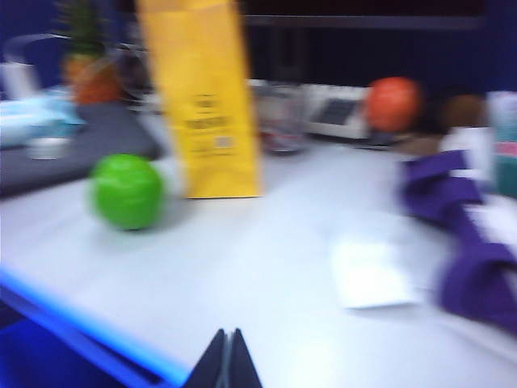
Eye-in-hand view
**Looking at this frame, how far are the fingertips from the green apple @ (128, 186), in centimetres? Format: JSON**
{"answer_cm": 30.6}

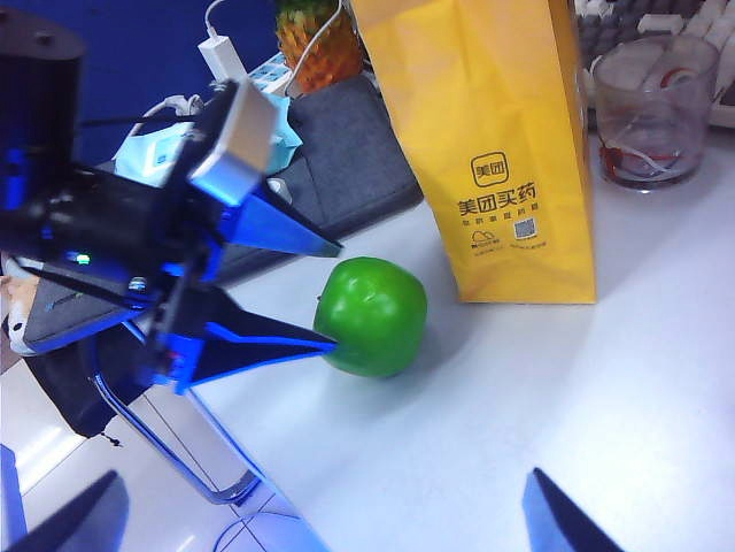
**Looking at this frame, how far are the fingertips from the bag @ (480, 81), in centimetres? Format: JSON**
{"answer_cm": 22.0}

